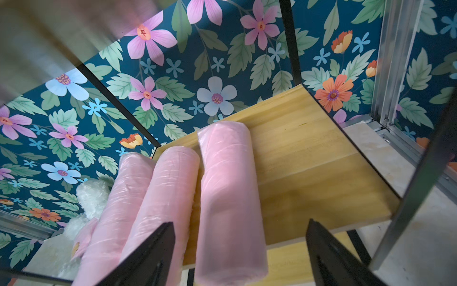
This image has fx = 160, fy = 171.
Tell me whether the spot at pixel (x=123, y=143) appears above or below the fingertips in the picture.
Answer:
above
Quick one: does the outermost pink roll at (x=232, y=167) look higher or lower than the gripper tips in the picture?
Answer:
higher
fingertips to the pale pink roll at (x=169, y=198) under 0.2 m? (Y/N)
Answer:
Y
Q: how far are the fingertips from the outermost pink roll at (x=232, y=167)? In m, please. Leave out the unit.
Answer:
0.06
